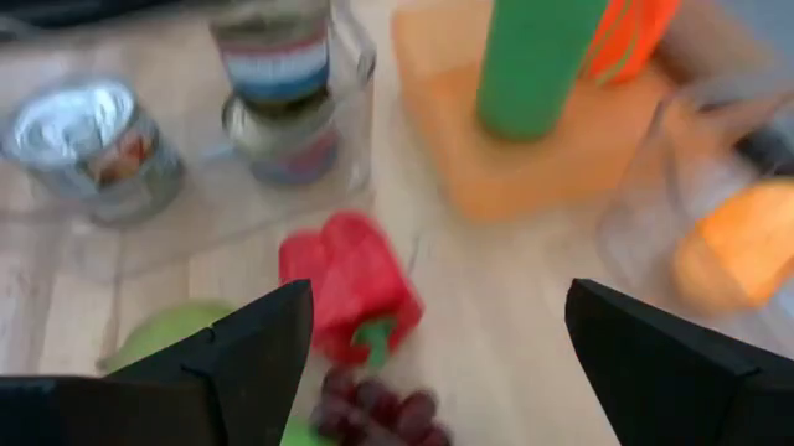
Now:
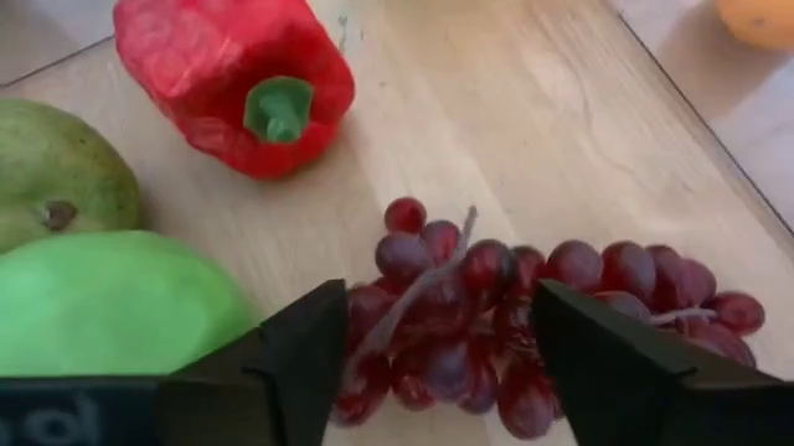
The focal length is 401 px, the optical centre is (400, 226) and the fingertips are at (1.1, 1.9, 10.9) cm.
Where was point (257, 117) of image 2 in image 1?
[359, 340]
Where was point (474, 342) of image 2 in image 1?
out of view
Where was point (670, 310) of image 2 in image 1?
out of view
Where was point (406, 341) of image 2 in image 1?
out of view
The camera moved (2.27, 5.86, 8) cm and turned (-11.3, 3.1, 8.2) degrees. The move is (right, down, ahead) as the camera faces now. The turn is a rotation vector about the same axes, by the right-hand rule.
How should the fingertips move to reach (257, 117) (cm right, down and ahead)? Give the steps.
Match in image 1: (359, 340)
Lens distortion: small
Corrected for the turn = (359, 340) rotated by (11.3, -3.1, -8.2) degrees = (350, 265)
Shift in y = 265 − 117 = 148 px
Pixels from centre = 265 − 226 = 39 px
Depth = (focal length × move down − pixels from centre × move ahead) ÷ shift = (401 × 5.86 − 39 × 8) ÷ 148 = (2349.86 − 312) ÷ 148 = 2037.86 ÷ 148 = 13.8 cm
Right of the camera = (x − centre x) × depth ÷ focal length = (257 − 400) × 13.8 ÷ 401 = -4.9 cm
Down from the camera = (y − centre y) × depth ÷ focal length = (117 − 226) × 13.8 ÷ 401 = -3.8 cm
Offset = (right, down, depth) − fingertips = (-4.9, -3.8, 13.8) − (1.1, 1.9, 10.9) = (-6.0, -5.7, 2.9) cm
Between the fingers? no
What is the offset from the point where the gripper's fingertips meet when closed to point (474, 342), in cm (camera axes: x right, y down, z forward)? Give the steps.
Match in image 1: out of view, so can't triangulate
Depth by eye ≈ 11.5 cm
Right of the camera = (x − centre x) × depth ÷ focal length = (474 − 400) × 11.5 ÷ 401 = 2.1 cm
Down from the camera = (y − centre y) × depth ÷ focal length = (342 − 226) × 11.5 ÷ 401 = 3.3 cm
Offset = (right, down, depth) − fingertips = (2.1, 3.3, 11.5) − (1.1, 1.9, 10.9) = (1.0, 1.4, 0.6) cm
Between the fingers? maybe
